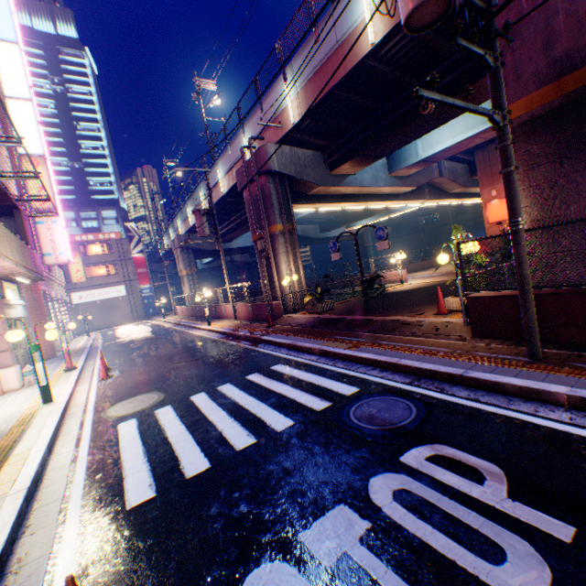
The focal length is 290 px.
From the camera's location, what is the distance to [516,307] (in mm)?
5898

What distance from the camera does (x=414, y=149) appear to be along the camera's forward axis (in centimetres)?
1864

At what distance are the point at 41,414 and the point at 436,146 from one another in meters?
21.5

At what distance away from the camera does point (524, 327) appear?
16.9 ft

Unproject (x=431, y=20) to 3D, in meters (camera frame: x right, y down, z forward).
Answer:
(2.45, -4.80, 5.17)

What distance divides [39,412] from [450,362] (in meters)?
9.77

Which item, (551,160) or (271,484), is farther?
(551,160)

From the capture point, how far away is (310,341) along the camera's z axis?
957cm

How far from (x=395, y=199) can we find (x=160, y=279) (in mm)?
48395

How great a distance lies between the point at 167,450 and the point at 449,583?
4.20 meters

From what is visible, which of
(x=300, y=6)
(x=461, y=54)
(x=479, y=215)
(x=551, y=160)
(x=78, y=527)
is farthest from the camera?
(x=479, y=215)

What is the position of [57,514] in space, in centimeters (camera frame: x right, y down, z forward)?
(-300, 281, 372)

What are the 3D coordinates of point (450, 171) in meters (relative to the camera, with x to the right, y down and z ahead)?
(13.31, -10.29, 24.84)

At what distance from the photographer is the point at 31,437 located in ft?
19.3

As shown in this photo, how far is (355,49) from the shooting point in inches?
416

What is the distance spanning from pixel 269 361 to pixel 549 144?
28.0ft

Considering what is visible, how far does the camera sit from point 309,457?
12.9 ft

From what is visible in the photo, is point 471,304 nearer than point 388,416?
No

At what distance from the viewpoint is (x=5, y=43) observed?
59.0 feet

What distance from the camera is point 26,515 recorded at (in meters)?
3.77

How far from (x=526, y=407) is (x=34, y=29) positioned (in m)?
95.7

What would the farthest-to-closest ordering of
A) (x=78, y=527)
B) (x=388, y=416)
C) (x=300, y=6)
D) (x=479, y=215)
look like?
(x=479, y=215)
(x=300, y=6)
(x=388, y=416)
(x=78, y=527)

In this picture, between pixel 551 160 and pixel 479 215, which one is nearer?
pixel 551 160
